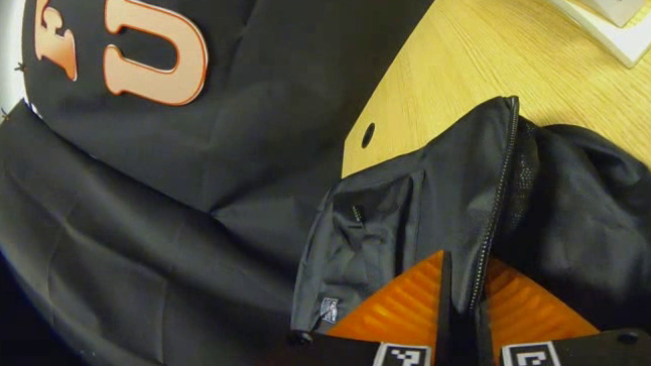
Input: Which object lies further away from the lens, the spot at pixel [228, 135] or the black schoolbag @ [595, 222]?
Output: spot at pixel [228, 135]
Input: Judging from the image, how far is the black schoolbag @ [595, 222] from the spot at pixel [302, 199]? Report lengths in cm.
Output: 101.7
Input: Can you tell if the spot at pixel [439, 85] is closer to the camera than the spot at pixel [217, 57]?
Output: yes
Input: Is the spot at pixel [335, 139] more distant from the camera than 200 centimeters?
Output: no
Input: Which is the closer of the two, the spot at pixel [302, 199] or the spot at pixel [276, 308]?
Output: spot at pixel [276, 308]
